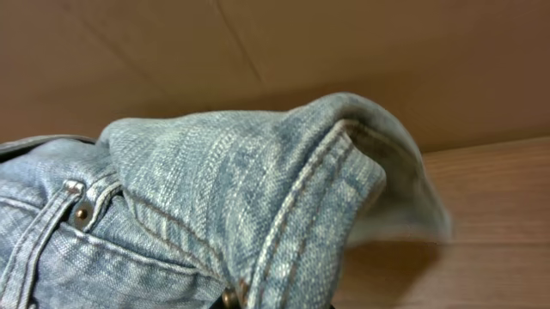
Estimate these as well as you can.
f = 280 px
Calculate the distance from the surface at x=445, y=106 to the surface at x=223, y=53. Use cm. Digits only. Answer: 34.3
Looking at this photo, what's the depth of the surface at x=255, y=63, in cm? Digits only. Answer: 36.3
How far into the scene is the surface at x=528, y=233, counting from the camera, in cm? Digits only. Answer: 41.5
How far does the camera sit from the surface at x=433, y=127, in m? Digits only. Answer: 0.475
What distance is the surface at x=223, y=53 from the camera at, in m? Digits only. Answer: 0.349
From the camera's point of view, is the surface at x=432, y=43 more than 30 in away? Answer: no
